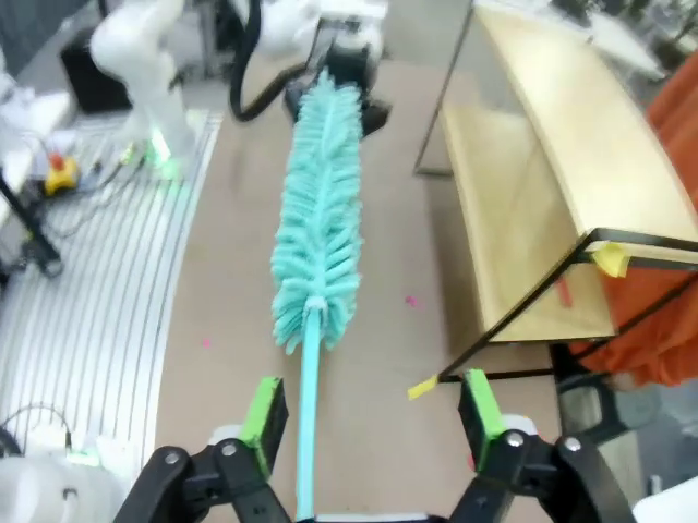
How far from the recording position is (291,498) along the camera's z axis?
448 millimetres

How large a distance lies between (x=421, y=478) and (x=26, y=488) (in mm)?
503

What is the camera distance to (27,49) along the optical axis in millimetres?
1777

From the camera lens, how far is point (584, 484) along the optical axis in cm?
7.2

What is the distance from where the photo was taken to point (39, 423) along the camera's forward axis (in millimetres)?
569

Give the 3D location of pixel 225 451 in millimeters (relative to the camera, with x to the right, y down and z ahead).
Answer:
(-31, 49, 99)

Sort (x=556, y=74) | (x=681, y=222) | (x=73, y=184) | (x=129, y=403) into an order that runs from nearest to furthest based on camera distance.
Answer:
(x=681, y=222) → (x=556, y=74) → (x=129, y=403) → (x=73, y=184)

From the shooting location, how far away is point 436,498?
444mm

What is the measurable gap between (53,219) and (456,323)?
3.005 feet

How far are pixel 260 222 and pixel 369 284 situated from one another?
0.211 metres

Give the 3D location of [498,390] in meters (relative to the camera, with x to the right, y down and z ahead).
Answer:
(0.226, 0.165, 0.511)

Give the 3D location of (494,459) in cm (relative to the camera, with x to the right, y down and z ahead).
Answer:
(4.1, 4.9, 9.1)

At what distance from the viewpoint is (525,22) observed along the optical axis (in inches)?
14.64

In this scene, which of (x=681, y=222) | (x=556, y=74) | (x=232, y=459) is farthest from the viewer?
(x=556, y=74)

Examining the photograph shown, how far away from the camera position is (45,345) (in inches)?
25.33

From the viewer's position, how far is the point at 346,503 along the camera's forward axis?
17.59 inches

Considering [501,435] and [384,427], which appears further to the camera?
[384,427]

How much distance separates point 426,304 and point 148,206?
0.625 metres

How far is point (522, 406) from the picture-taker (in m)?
0.497

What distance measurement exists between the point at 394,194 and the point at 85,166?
0.787 m

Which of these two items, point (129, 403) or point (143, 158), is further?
point (143, 158)

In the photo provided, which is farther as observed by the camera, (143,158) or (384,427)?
(143,158)

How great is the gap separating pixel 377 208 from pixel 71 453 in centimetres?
70.8
